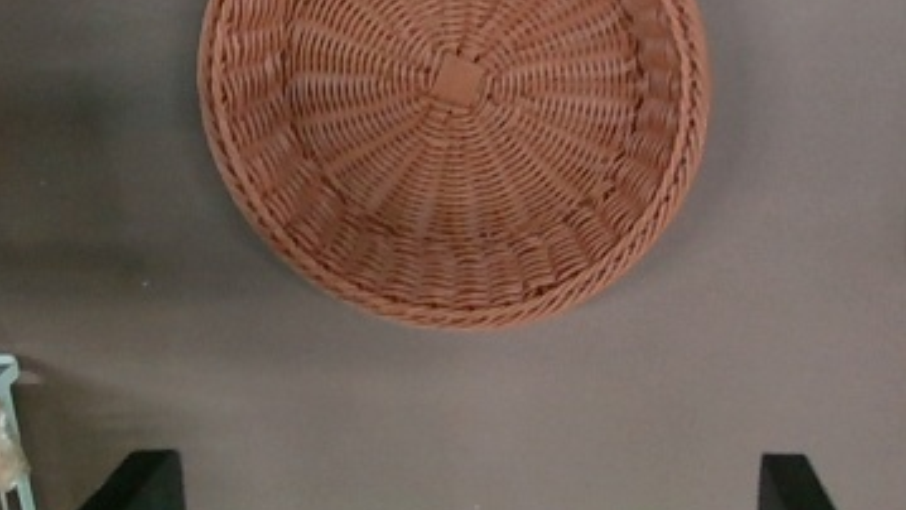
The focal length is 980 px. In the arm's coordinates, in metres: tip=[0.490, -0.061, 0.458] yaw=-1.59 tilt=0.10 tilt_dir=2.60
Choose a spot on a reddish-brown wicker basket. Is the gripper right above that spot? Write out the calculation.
Reddish-brown wicker basket: at (458, 77)
Going straight down, the gripper lands at: (564, 55)
Offset right in the image ≈ -0.066 m
Offset up in the image ≈ -0.013 m
Image right, in the arm's axes = (cos(yaw), sin(yaw)) = (cos(-1.59), sin(-1.59)) = (-0.019, -1.000)
Image up, in the arm's axes = (-sin(yaw), cos(yaw)) = (1.000, -0.019)
Move = offset right × image right + offset up × image up = -0.066 × (-0.019, -1.000) + (-0.013) × (1.000, -0.019) = (-0.012, 0.066) m
Target = tip + move = (0.490, -0.061) + (-0.012, 0.066) = (0.478, 0.005) m
Length of the move = √((-0.012)² + 0.066²) = 0.067 m
Lined up (within 0.02 m)? 0.067 ≥ 0.02, so no
